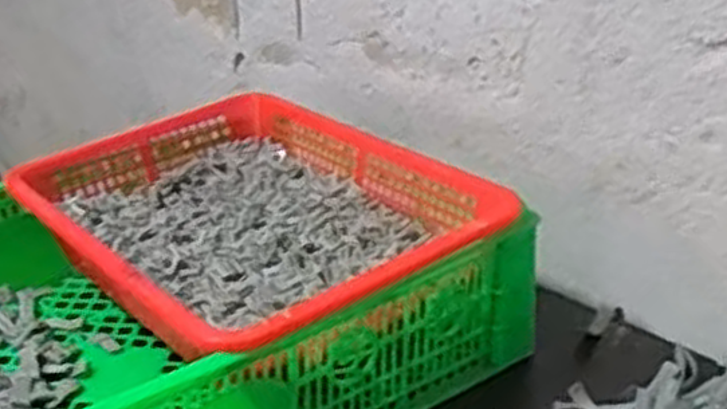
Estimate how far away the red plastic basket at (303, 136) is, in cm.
66.1
